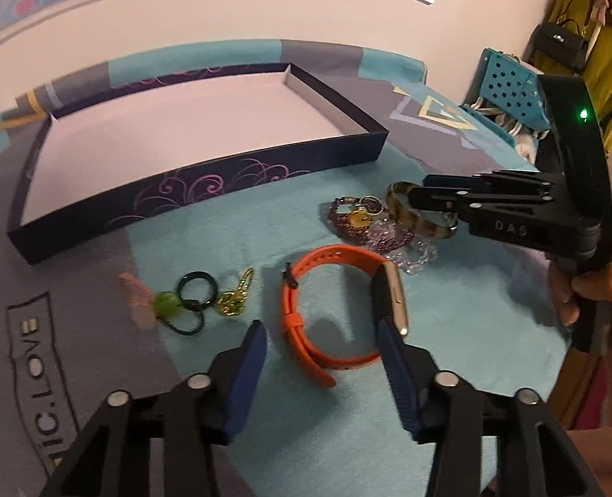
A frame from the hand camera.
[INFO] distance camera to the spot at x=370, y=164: 0.241 m
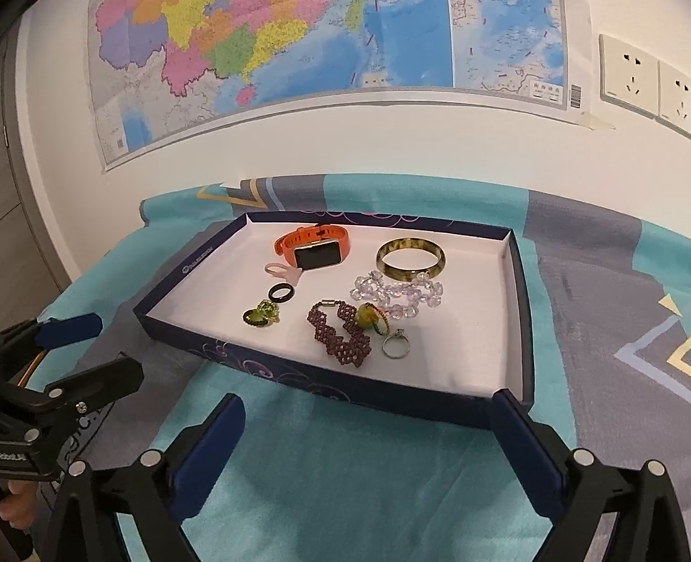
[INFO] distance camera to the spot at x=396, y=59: 0.275 m
